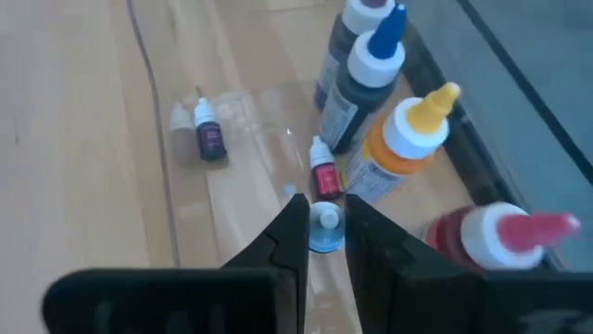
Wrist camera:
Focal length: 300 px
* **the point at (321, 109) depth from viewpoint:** 10 in.
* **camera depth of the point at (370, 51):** 6 in.
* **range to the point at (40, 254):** 7 in.
